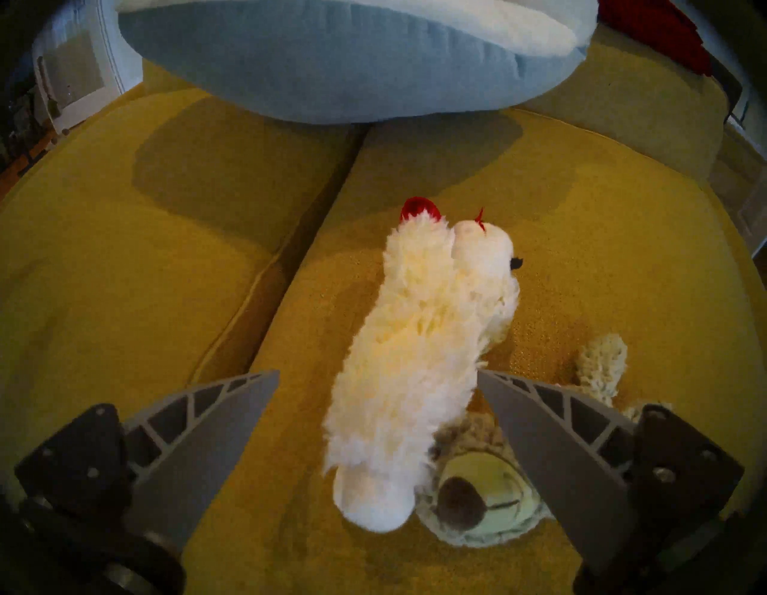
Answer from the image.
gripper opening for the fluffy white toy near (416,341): 57 mm
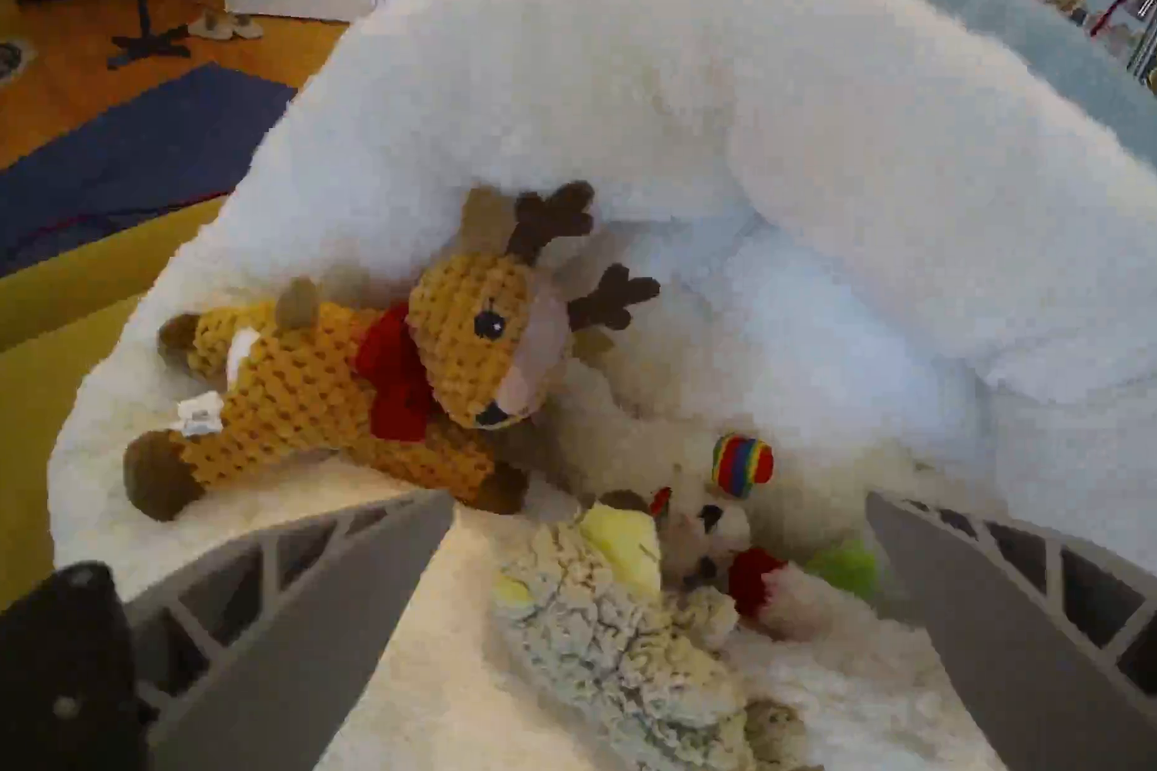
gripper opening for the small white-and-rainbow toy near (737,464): 32 mm
